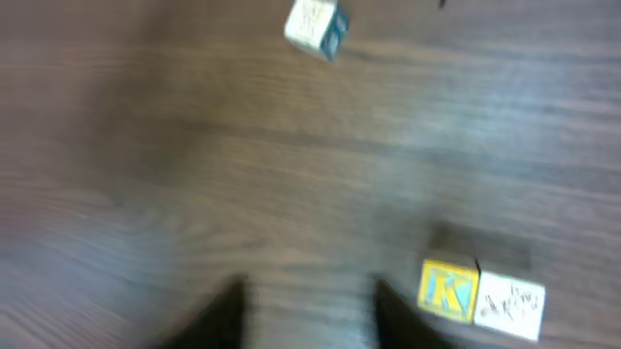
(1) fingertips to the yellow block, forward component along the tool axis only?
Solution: 0.066 m
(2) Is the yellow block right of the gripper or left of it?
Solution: Right
